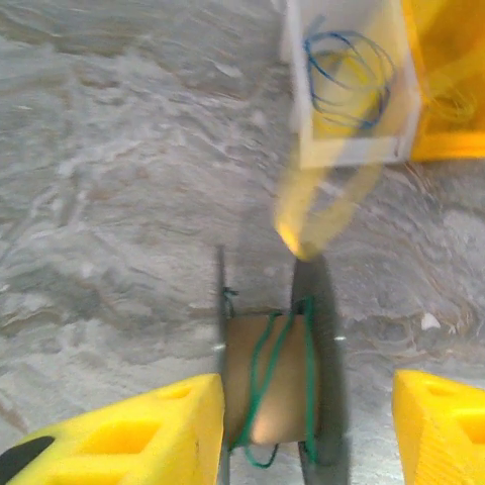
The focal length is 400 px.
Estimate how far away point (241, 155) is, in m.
0.43
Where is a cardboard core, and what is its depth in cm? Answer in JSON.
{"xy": [279, 423], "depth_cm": 24.8}
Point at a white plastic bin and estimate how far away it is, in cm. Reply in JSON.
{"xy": [378, 19], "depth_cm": 43.4}
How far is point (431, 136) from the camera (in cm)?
42.1
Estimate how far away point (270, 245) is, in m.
0.42
